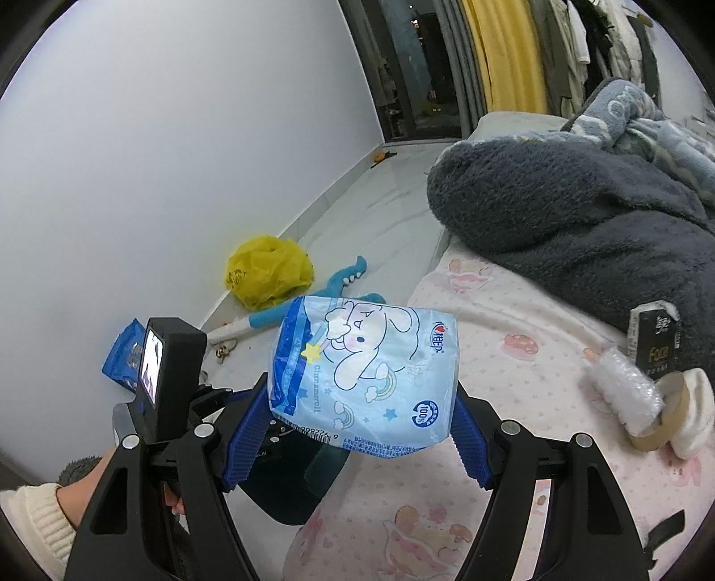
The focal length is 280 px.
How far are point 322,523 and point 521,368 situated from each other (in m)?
0.19

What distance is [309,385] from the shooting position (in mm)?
97

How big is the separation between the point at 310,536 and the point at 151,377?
17.0 centimetres

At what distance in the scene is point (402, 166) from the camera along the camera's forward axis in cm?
171.4

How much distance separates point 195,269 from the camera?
881mm

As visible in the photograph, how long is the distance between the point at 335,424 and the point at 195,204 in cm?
102.2

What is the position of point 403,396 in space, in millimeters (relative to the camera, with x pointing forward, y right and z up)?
(94, 17, -34)

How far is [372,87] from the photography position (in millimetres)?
1740

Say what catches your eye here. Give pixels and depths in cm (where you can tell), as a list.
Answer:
- blue tissue pack [364, 376]: 9.9 cm
- white wall [134, 157]
- window [420, 72]

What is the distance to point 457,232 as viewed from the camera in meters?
0.27

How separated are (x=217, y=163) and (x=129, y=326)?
676mm

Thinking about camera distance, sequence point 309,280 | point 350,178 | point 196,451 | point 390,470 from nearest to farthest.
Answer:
point 196,451 → point 390,470 → point 309,280 → point 350,178

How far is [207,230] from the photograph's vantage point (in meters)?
0.90

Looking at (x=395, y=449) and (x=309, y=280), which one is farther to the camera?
(x=309, y=280)

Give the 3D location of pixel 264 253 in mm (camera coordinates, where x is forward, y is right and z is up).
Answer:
(990, -347, 183)

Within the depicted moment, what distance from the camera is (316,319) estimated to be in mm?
114

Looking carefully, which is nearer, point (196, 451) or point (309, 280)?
point (196, 451)

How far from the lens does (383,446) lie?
8.6 cm
